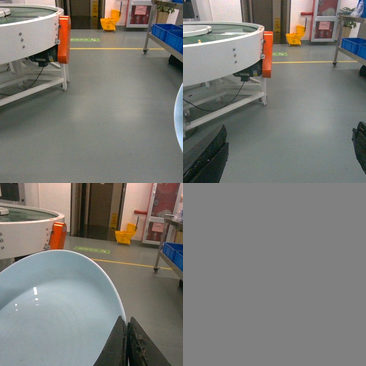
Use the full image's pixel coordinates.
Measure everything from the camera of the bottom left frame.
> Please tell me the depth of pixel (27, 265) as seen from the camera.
6.9 inches
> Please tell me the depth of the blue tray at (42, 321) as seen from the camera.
6.2 inches
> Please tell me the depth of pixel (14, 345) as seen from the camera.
6.0 inches
